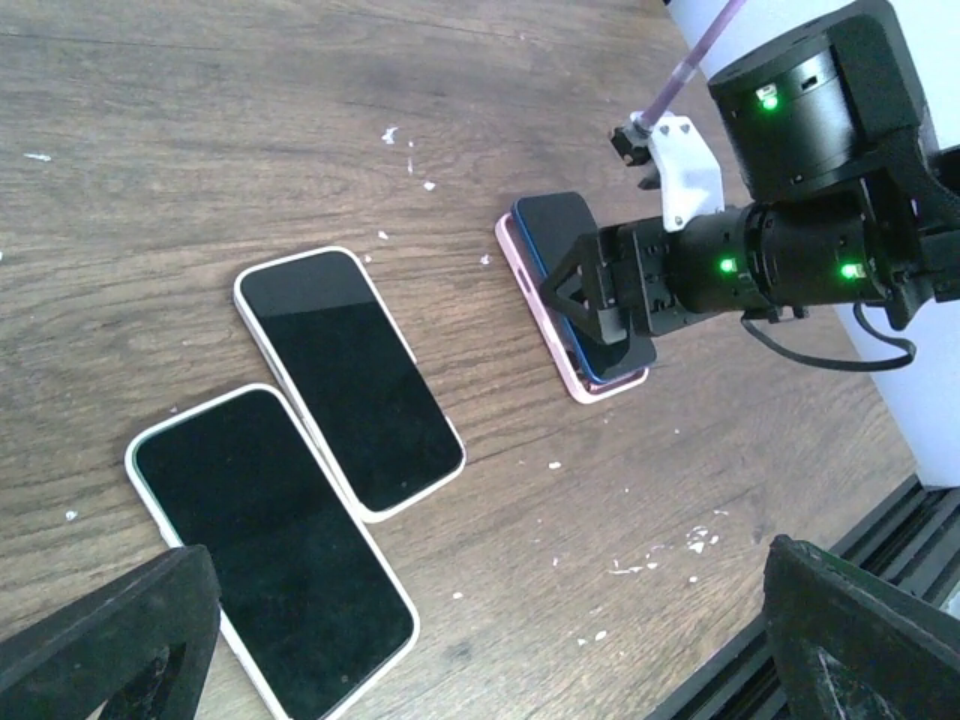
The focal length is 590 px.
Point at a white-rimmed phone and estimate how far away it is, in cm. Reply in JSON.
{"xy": [231, 479], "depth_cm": 26.9}
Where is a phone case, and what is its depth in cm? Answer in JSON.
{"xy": [585, 390], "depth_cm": 40.9}
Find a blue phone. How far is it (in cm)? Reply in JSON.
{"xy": [551, 221], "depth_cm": 43.8}
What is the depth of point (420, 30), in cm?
48.4
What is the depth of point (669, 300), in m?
0.34
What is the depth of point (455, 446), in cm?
33.6
